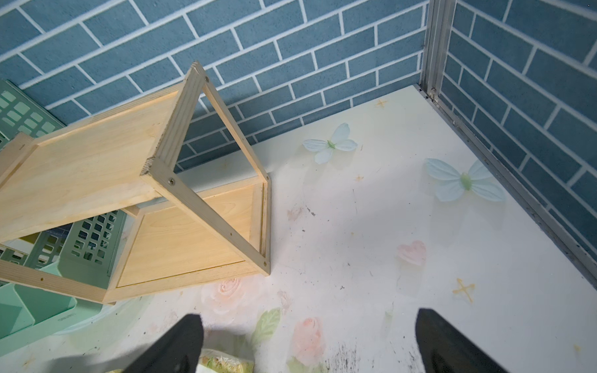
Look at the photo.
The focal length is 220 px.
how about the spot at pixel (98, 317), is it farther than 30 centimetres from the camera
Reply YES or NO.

YES

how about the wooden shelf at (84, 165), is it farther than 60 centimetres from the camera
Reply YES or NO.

NO

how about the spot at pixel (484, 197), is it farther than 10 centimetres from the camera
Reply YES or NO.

YES

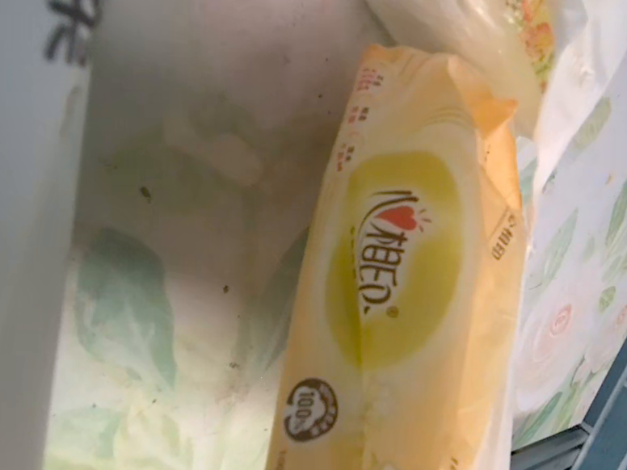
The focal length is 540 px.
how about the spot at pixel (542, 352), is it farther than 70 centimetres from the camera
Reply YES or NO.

NO

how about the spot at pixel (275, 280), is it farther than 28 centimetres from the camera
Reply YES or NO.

NO

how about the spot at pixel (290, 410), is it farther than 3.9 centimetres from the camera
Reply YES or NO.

YES

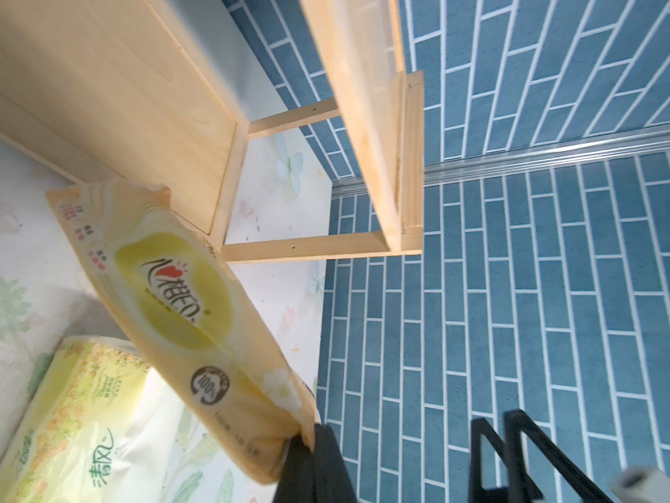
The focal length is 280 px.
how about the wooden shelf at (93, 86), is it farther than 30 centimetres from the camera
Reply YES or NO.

NO

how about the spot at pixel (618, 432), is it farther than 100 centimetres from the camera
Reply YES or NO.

NO

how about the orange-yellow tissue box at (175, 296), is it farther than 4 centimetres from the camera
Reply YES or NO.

YES

